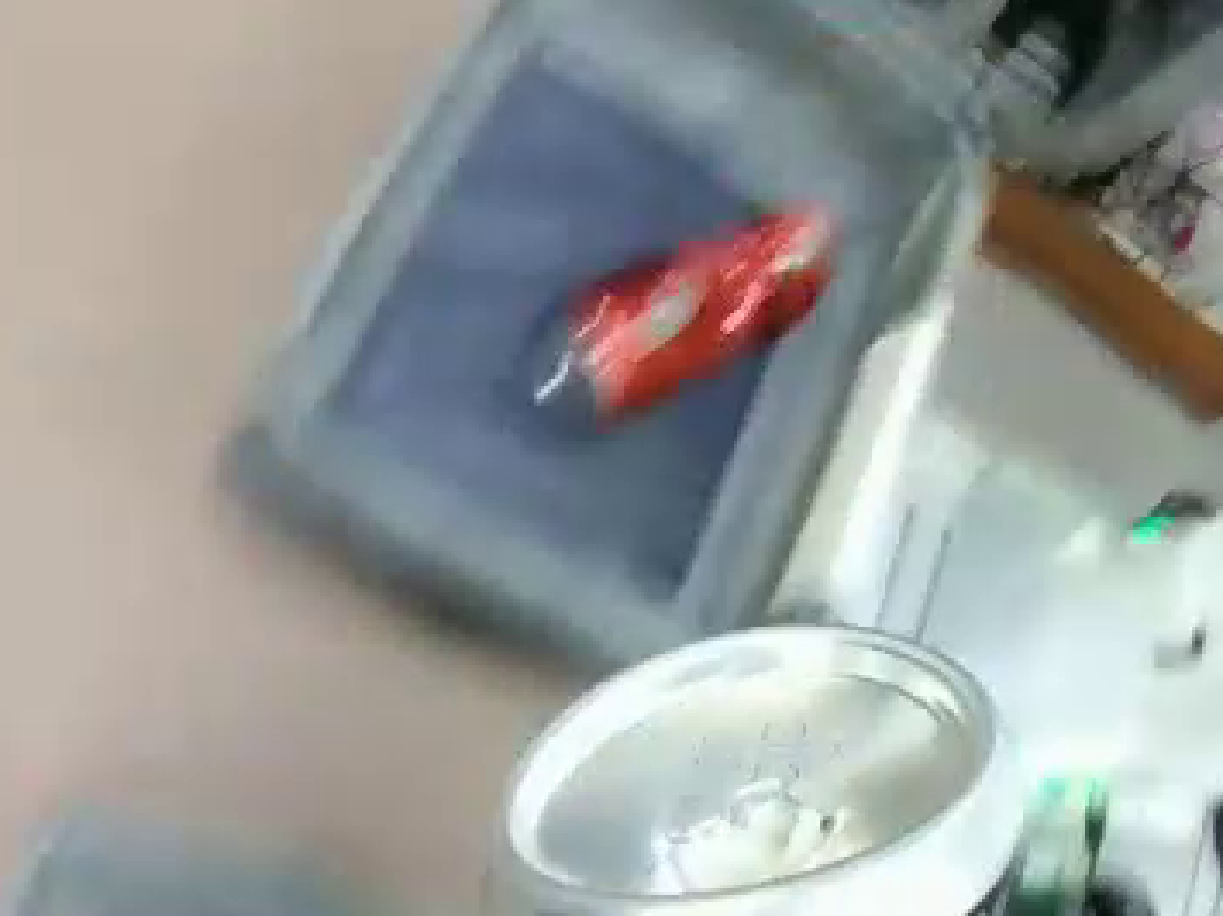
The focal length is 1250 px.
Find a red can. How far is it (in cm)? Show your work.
Pixel: (683, 308)
Endpoints: (658, 261), (715, 375)
Size in pixels = sqrt((715 - 658)^2 + (375 - 261)^2) = 127 px
Physical size ≈ 5.8 cm
Distance = focal length * physical size / size in pixels = 1250 * 5.8 / 127 = 57.1 cm
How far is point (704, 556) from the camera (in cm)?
56.4
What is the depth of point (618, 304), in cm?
53.9
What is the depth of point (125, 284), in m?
0.473
